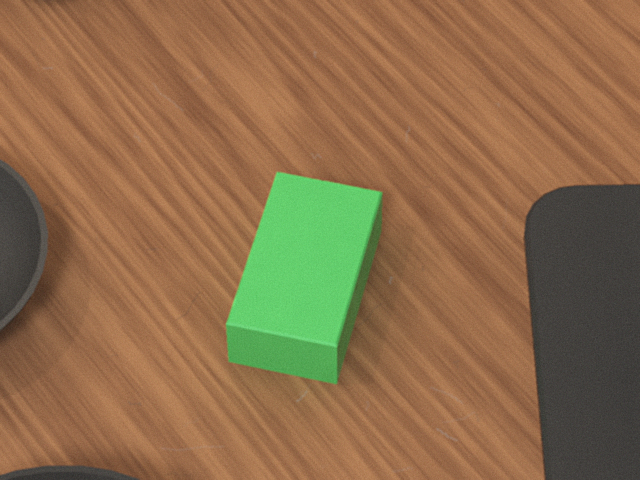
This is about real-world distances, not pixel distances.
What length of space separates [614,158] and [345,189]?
0.14 meters

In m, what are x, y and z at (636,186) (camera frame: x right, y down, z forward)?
(0.145, -0.024, 0.998)

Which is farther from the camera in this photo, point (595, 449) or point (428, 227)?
point (428, 227)

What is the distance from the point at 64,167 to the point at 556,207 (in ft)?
0.75

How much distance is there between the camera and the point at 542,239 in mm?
980

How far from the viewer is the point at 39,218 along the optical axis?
95.6 cm

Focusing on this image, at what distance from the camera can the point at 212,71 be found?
105.4 cm

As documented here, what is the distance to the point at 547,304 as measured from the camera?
0.96 meters

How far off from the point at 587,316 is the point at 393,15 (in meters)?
0.20

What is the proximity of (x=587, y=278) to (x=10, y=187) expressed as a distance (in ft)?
0.85

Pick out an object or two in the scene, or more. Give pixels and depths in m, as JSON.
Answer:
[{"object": "block", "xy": [305, 278], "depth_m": 0.943}]

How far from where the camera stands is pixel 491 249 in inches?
38.96

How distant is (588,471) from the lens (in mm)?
908

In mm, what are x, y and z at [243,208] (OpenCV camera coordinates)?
(-35, -14, 1004)

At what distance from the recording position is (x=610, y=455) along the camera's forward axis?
0.91 meters

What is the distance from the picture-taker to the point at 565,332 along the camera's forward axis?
37.41 inches

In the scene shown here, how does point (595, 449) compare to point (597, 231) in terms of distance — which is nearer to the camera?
point (595, 449)
